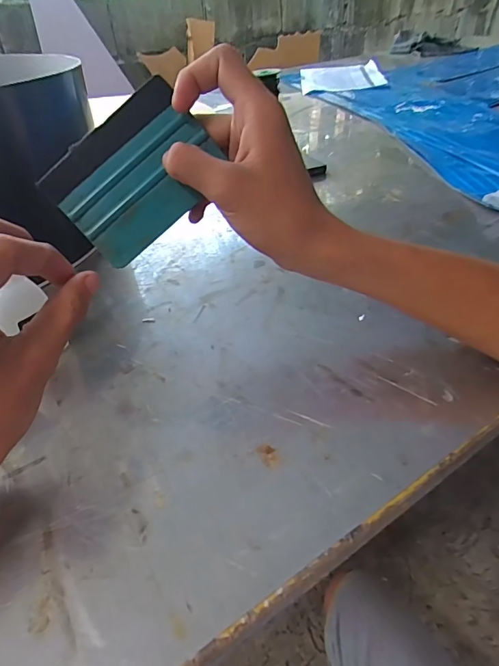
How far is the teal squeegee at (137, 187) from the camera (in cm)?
25.4
